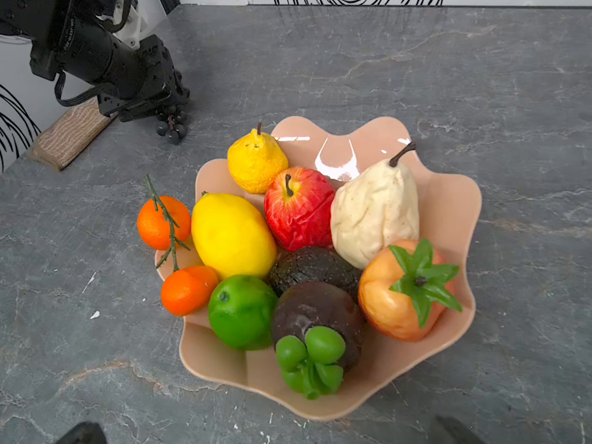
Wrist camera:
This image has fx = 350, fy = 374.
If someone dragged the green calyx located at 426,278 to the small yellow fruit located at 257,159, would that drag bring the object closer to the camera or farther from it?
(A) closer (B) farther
(B) farther
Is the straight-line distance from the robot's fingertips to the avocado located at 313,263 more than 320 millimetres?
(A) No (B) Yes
(A) No
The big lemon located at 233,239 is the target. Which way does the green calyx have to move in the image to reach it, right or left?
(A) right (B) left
(B) left
